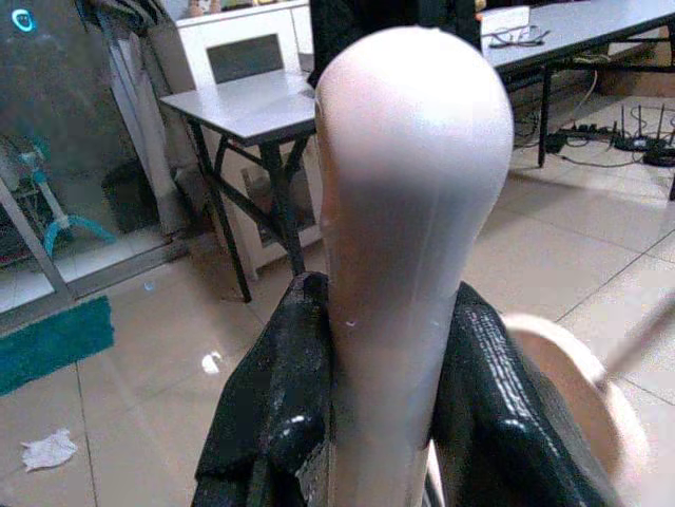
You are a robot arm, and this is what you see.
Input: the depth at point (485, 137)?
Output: 58 mm
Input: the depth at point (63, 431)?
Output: 1027 mm
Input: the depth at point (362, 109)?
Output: 58 mm
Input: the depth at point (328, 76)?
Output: 65 mm
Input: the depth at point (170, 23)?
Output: 1085 mm
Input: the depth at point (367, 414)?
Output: 73 mm
